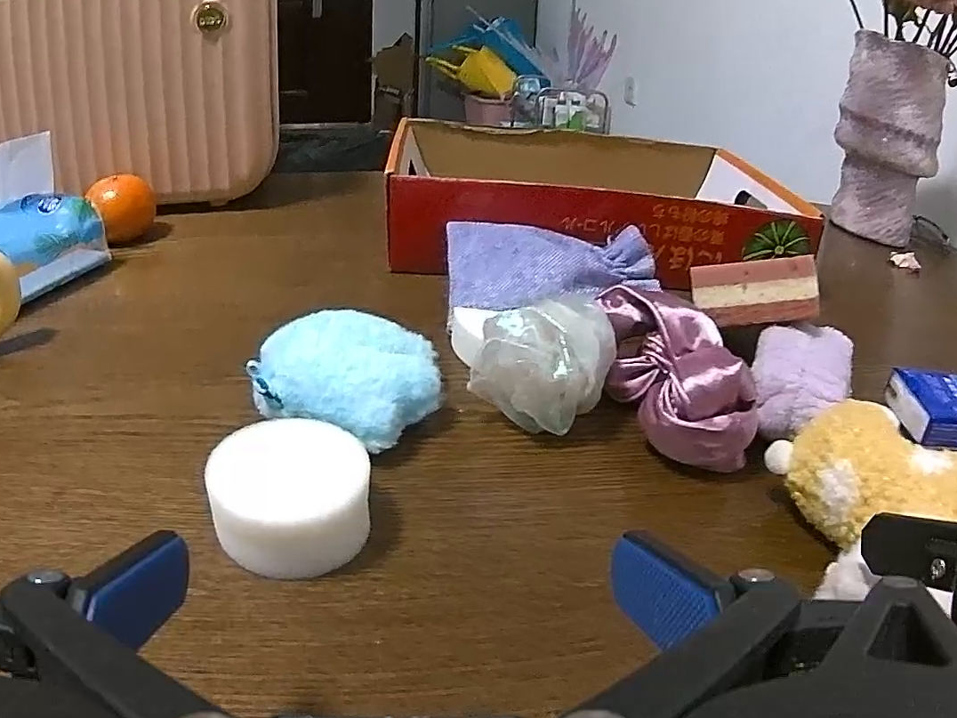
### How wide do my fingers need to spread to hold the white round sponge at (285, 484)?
The white round sponge at (285, 484): about 56 mm.

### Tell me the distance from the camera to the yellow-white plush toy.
Maybe 217 mm.

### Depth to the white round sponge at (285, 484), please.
It's 227 mm away.

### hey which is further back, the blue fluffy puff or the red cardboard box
I'd go with the red cardboard box.

